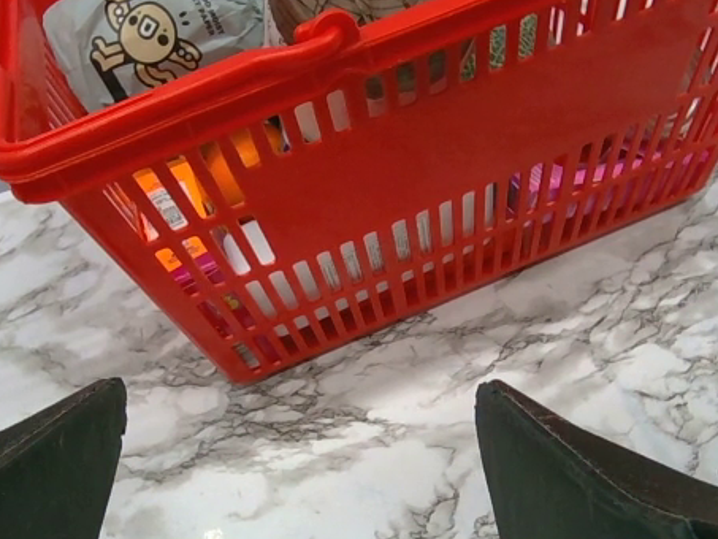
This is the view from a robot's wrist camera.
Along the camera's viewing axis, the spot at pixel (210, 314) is 371 mm out.
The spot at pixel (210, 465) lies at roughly 403 mm from the camera.
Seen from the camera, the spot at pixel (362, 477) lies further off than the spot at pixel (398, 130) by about 66 mm.
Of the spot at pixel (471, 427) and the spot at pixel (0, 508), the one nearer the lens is the spot at pixel (0, 508).
